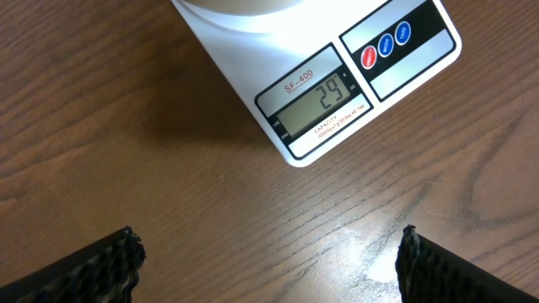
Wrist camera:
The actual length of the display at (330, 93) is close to 0.052 m.
